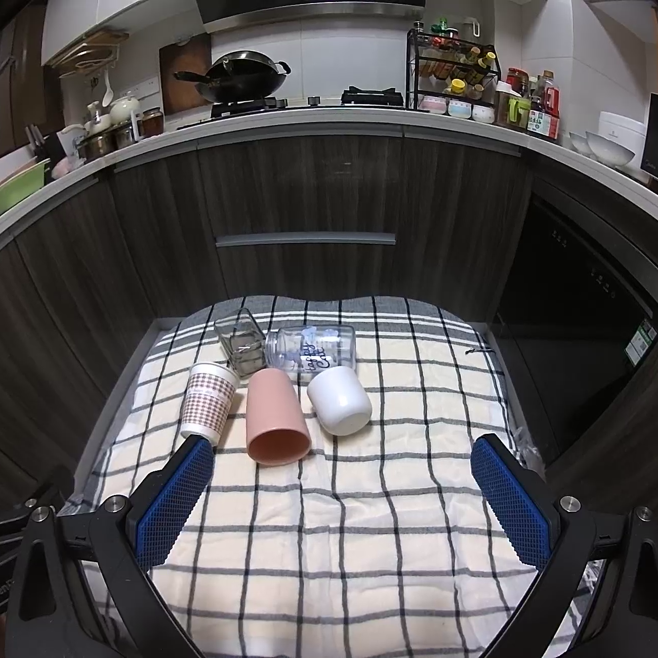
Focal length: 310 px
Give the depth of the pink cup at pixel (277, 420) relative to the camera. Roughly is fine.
Around 32 cm
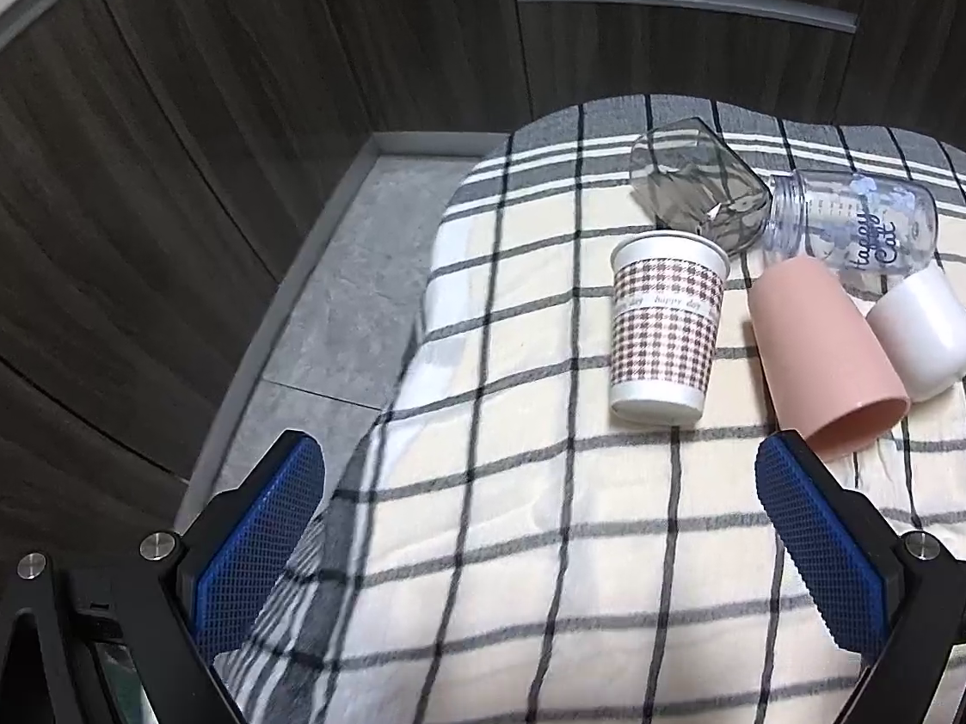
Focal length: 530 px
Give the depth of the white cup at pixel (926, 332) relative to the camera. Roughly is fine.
Around 25 cm
